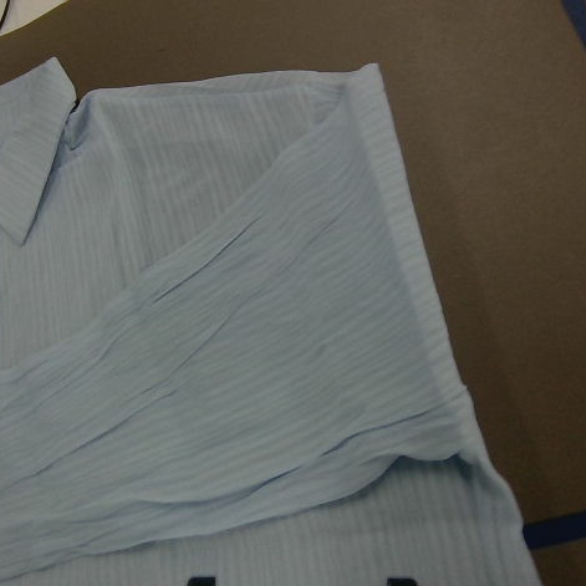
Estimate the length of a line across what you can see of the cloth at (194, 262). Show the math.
True span ≈ 25.7 cm
Endpoints: (194, 83), (195, 534)
Apparent span = √((195 − 194)² + (534 − 83)²) = 451 px
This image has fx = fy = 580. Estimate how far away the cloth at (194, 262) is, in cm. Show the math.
Distance = focal length × true span / apparent span = 580 × 25.7 / 451 = 33.1 cm
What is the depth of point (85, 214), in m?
0.36
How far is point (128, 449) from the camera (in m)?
0.31
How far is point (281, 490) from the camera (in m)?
0.28
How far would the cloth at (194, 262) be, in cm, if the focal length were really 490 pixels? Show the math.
Distance = focal length × true span / apparent span = 490 × 25.7 / 451 = 27.9 cm
